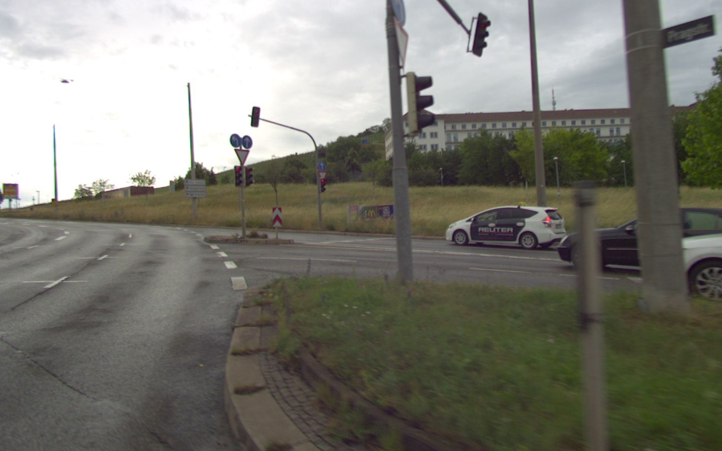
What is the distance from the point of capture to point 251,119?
2563cm

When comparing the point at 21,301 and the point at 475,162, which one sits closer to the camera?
the point at 21,301

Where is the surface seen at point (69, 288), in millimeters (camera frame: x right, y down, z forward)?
(-6136, 1274, 10409)

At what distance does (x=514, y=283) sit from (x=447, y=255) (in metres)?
7.28

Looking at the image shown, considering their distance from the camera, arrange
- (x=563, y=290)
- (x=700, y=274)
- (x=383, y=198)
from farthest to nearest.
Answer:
(x=383, y=198) > (x=563, y=290) > (x=700, y=274)

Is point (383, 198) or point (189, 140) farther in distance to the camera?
point (383, 198)

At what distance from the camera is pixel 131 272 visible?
42.3ft

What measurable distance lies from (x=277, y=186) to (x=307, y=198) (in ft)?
41.4

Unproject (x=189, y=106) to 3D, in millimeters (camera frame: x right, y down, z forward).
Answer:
(-14790, -9942, 42019)

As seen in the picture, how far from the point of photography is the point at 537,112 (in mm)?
21397

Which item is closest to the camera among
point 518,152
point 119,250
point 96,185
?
point 119,250

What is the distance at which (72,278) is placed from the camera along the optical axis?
1191cm

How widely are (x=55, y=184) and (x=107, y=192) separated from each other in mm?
12250

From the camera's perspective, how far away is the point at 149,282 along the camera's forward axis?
35.2 ft

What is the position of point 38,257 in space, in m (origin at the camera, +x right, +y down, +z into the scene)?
(-11.68, 1.13, 17.86)

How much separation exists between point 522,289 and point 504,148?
68.5 meters

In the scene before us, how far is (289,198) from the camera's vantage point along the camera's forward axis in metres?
68.0

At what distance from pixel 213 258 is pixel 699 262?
13.0 meters

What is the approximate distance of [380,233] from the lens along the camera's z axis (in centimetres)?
2649

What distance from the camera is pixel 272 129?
27115 mm

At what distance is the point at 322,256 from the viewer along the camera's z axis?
16.8m

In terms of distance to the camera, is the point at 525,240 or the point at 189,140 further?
the point at 189,140

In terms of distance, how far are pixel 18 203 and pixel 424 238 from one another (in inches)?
3026
